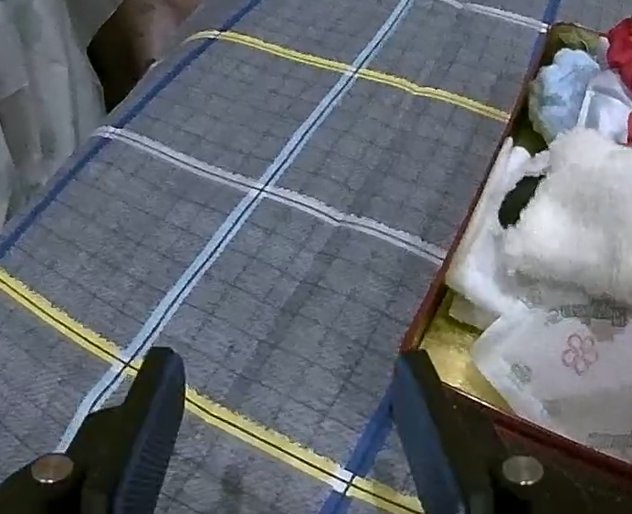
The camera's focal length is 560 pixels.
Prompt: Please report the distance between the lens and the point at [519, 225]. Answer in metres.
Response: About 0.196 m from the camera.

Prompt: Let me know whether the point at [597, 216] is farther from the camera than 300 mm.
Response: No

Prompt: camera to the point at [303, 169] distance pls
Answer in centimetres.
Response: It's about 28.8 cm away.

